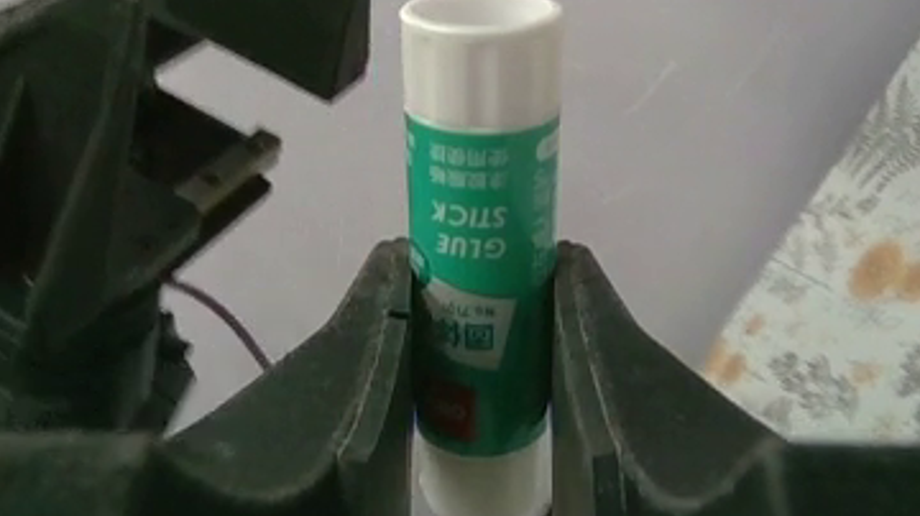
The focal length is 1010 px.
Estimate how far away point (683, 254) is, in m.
0.830
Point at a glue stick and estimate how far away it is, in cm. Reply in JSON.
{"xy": [481, 47], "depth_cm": 11.5}
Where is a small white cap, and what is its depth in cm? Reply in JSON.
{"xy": [481, 494], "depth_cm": 13.0}
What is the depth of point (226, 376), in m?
0.771
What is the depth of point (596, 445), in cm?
7.9
